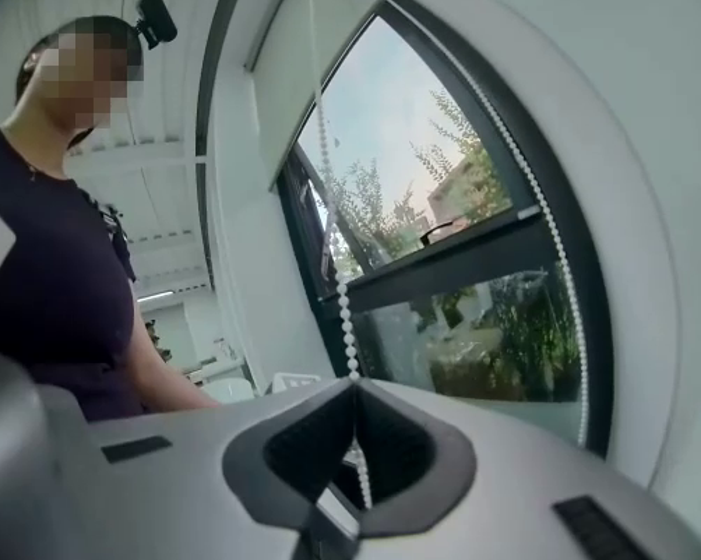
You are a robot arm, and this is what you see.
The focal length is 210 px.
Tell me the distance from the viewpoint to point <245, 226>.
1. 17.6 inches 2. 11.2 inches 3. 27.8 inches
3
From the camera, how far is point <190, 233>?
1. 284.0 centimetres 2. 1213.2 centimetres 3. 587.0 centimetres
1
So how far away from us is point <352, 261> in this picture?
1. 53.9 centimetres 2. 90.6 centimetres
2
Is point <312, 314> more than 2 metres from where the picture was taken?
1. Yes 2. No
2
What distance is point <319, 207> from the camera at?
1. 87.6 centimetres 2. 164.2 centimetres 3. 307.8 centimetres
1
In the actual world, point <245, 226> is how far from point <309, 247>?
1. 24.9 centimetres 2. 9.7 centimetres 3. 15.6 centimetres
1
